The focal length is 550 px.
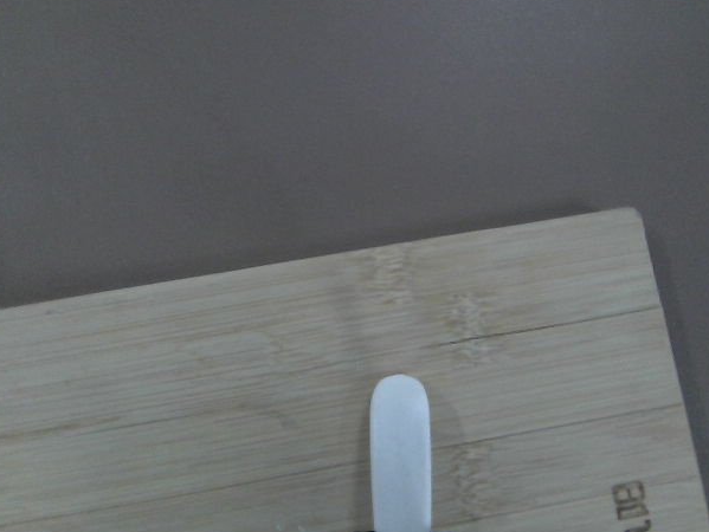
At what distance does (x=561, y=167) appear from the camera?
0.641 ft

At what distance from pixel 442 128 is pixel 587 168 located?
5.4cm

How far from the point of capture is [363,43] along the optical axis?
0.656ft

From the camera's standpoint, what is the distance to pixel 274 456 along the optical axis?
0.545ft

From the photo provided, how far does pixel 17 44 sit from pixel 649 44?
229 millimetres

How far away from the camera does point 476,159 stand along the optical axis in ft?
0.641

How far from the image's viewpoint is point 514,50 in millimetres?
201

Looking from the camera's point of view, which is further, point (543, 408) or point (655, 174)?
point (655, 174)

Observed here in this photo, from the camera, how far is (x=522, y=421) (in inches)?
6.64

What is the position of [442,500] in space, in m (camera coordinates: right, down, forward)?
(0.026, 0.071, 0.165)

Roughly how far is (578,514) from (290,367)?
0.098 metres

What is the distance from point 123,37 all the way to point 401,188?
11.3 centimetres

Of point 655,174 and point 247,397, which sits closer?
point 247,397

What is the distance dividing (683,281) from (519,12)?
0.114m

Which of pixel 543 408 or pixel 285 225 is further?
pixel 285 225

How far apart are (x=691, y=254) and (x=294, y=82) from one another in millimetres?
154

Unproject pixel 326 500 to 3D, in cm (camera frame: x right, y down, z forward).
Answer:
(-0.8, 7.0, 16.5)

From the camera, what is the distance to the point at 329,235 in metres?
0.191

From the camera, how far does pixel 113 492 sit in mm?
164

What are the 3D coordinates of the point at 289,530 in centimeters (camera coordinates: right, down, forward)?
(-1.9, 7.9, 16.3)

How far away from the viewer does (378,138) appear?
0.196 metres
